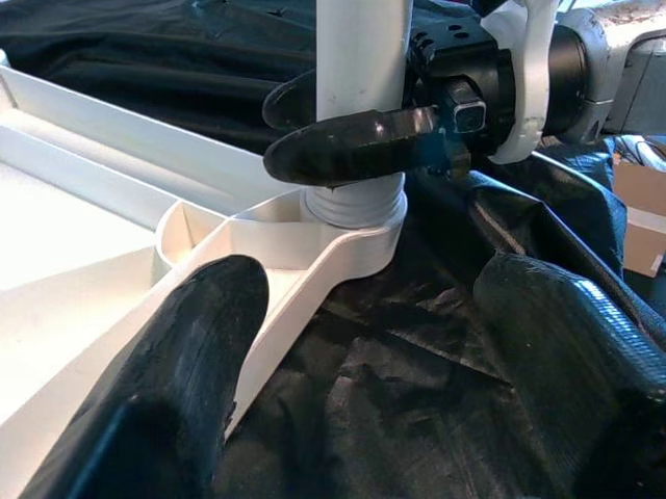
So how far is the spot at (347, 304) from the spot at (97, 124)? In millimetres, please. Just the number. 190
So how far is the spot at (186, 182) from the spot at (231, 344)? In millimetres, please. Just the number. 190
So how far is the spot at (76, 208) from the spot at (413, 341)? In millimetres, please. Just the number. 188
What is the depth value of the spot at (231, 344)? In millimetres, please. Just the number. 76
Could you check which is nearer to the camera, the spot at (413, 341) or the spot at (97, 124)? spot at (413, 341)
What's nearer the camera in this picture, the spot at (544, 439) or the spot at (186, 182)? spot at (544, 439)
